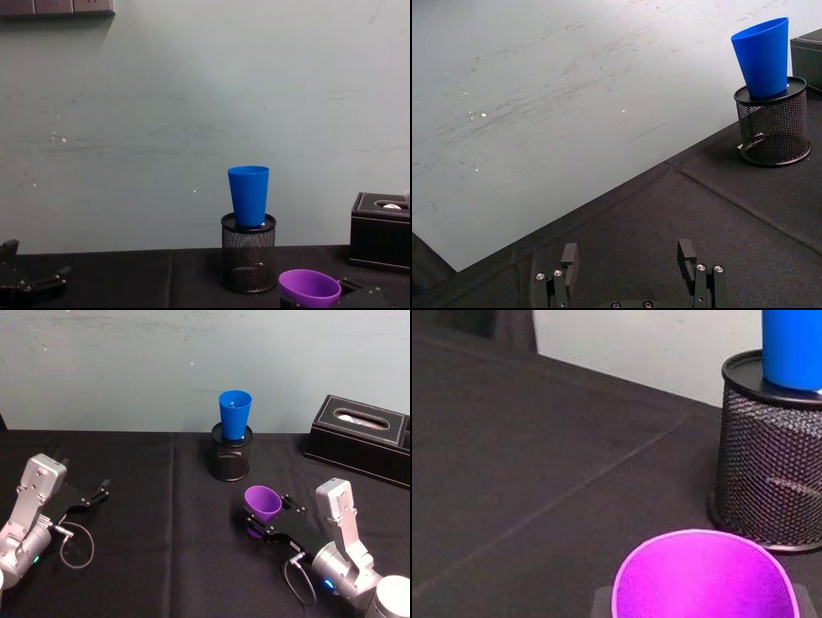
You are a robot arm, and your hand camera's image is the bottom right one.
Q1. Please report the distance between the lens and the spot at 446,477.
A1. 38.7 cm

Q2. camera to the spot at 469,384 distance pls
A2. 54.8 cm

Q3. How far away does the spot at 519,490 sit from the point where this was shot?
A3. 36.9 cm

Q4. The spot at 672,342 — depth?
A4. 84.2 cm

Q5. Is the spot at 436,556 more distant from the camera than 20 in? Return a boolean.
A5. False

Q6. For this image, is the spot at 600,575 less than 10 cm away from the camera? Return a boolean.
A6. False

